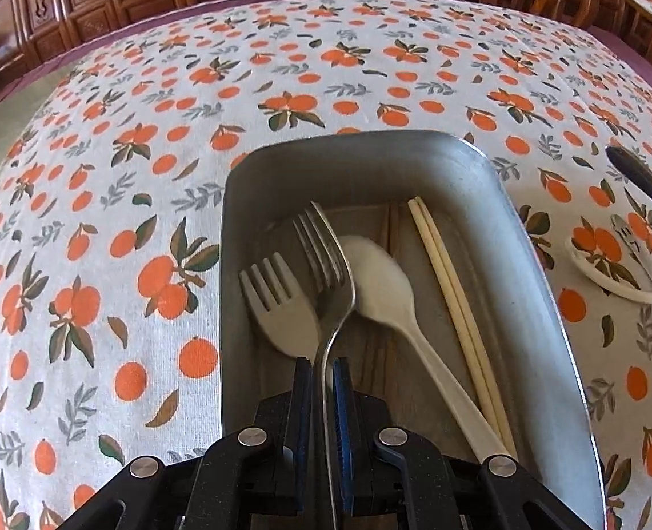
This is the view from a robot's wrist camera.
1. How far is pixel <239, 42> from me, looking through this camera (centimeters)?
The camera is 35.7 centimeters from pixel <239, 42>.
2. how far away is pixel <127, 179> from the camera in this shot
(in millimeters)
236 millimeters, roughly.
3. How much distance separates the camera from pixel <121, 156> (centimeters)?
Close to 25.3 centimeters.
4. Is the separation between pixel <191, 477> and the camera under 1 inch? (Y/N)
N
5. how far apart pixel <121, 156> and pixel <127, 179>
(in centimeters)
3.6 centimeters
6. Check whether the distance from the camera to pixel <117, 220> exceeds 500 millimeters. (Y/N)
N
